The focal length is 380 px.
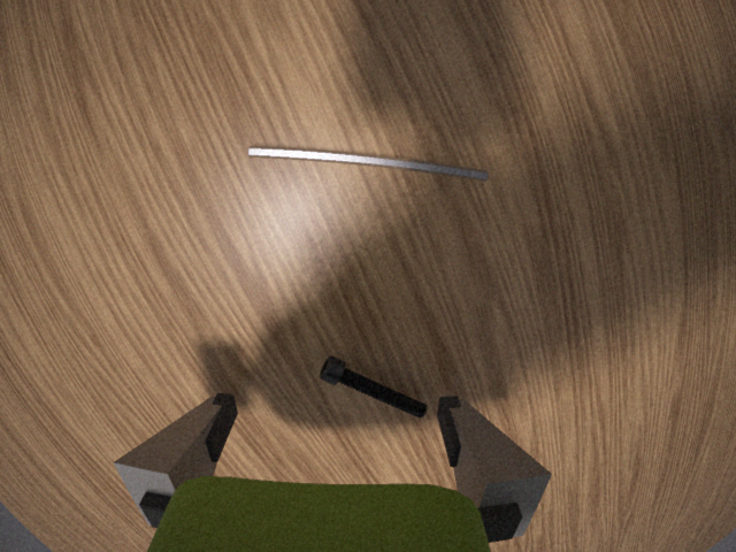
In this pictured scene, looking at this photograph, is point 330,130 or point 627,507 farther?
point 627,507

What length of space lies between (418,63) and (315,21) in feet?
0.11

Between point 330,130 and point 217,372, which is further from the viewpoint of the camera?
point 217,372

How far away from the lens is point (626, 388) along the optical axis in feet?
0.47

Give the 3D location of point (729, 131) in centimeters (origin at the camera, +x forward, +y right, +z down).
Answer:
(10.4, 16.0, -6.4)

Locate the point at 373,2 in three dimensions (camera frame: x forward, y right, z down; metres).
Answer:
(0.092, 0.002, -0.081)

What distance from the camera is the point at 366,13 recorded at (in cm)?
9.3

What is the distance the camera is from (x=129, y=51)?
0.302ft

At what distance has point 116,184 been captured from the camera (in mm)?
107

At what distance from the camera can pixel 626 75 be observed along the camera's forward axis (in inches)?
3.90

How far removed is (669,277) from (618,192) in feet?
0.17

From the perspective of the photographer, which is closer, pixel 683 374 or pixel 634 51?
pixel 634 51

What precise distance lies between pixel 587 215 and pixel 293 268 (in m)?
0.10

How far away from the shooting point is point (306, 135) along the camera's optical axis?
10.5 centimetres

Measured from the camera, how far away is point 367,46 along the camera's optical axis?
9.7 cm

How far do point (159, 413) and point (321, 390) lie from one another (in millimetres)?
74

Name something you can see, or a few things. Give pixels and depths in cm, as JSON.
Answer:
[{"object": "bolt", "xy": [369, 386], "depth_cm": 12.7}]

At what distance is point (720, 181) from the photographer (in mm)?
112
